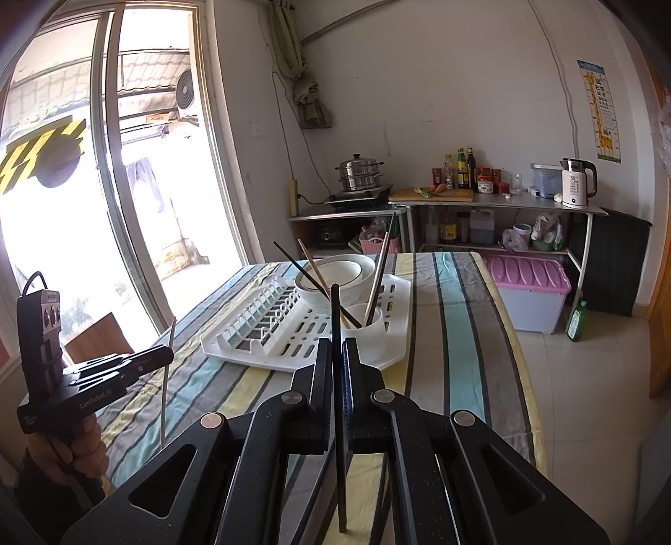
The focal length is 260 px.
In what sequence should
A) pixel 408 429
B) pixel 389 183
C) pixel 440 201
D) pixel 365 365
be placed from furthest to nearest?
pixel 389 183, pixel 440 201, pixel 365 365, pixel 408 429

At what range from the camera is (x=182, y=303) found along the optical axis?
2.455 meters

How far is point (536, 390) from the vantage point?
82.4 cm

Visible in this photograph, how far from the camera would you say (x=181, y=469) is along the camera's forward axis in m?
0.047

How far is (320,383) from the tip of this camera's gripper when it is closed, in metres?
0.043

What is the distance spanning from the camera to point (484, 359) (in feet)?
1.023

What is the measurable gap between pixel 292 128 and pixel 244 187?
595 mm

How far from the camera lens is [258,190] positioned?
135.7 centimetres

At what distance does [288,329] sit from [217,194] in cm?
120.2

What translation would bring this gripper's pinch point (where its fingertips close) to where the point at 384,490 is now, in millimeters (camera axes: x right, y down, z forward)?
(49, 172, 61)

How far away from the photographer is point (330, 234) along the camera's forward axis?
64.65 inches

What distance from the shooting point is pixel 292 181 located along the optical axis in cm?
148.9

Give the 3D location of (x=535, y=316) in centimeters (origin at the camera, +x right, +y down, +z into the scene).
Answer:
(108.9, 19.1, 107.0)

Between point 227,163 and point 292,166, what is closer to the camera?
point 227,163

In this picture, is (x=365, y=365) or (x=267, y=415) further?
(x=365, y=365)

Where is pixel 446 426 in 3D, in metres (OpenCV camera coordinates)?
(0.035, 0.045, 0.066)

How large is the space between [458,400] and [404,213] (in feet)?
3.675

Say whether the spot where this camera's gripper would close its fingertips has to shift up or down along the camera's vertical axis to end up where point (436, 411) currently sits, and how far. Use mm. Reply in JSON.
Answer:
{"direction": "down", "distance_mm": 120}

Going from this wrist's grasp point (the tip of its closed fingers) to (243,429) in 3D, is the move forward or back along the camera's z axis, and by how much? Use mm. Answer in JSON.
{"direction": "back", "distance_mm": 61}

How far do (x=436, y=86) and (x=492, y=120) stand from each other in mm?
409

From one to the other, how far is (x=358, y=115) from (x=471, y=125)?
2.508ft

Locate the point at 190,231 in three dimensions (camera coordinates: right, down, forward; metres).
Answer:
(-1.964, -0.684, 3.100)

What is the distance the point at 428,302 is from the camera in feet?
1.542

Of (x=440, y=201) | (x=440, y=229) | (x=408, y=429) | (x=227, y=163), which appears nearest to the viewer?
(x=408, y=429)

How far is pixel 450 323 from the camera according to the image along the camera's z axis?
40.3 cm

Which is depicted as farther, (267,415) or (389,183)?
(389,183)

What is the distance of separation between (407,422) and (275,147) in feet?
5.368
